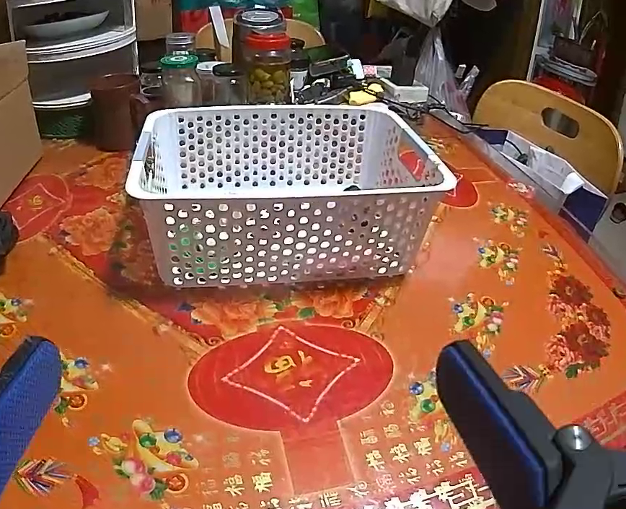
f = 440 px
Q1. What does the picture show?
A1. A white plastic basket with holes sits on a table with a red and orange patterned covering, with jars and clutter behind it and two gripper fingers in the foreground.

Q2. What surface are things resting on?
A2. A table with a patterned red-orange cover

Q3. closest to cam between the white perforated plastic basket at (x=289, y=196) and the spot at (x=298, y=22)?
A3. the white perforated plastic basket at (x=289, y=196)

